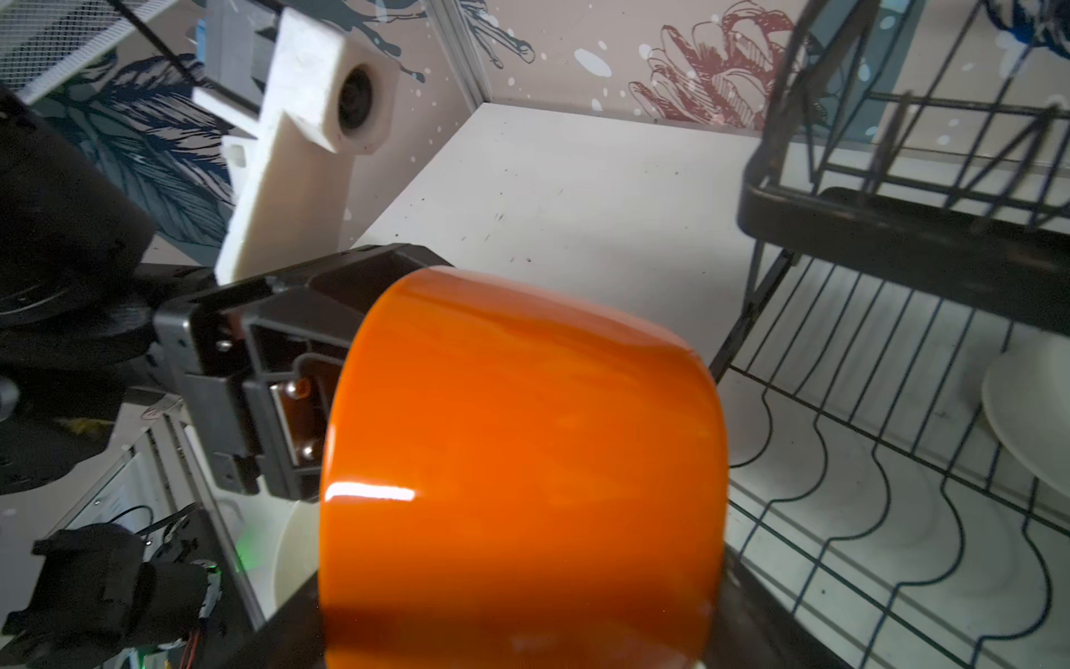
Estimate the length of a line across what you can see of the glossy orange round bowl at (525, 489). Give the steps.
True size: about 7.6 cm
Opposite edges: (324, 468), (726, 468)
Size in pixels = 726 - 324 = 402 px
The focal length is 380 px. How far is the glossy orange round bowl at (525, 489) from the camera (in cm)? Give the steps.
Depth = focal length * true size / size in pixels = 380 * 7.6 / 402 = 7.2 cm
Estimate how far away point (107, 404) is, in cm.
17.1
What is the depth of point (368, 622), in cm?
6.5
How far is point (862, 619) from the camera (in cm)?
22.8
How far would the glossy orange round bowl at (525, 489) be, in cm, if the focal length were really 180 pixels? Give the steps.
Depth = focal length * true size / size in pixels = 180 * 7.6 / 402 = 3.4 cm
